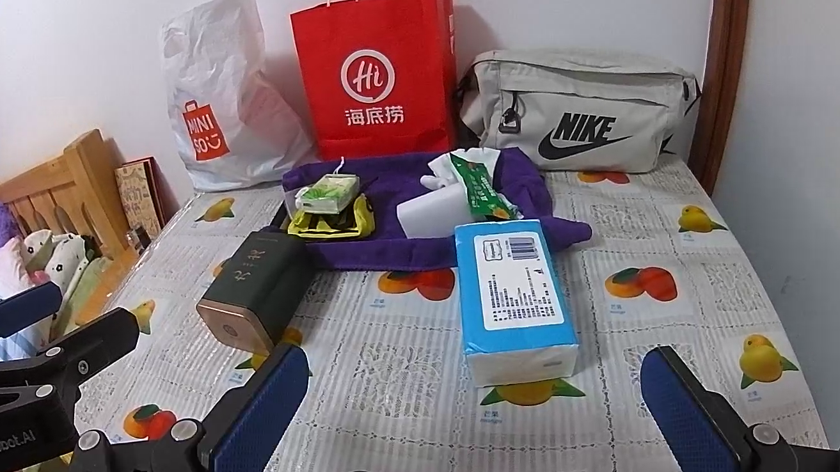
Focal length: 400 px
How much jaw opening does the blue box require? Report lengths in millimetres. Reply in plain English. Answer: Approximately 85mm.
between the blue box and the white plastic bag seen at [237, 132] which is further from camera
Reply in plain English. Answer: The white plastic bag is more distant.
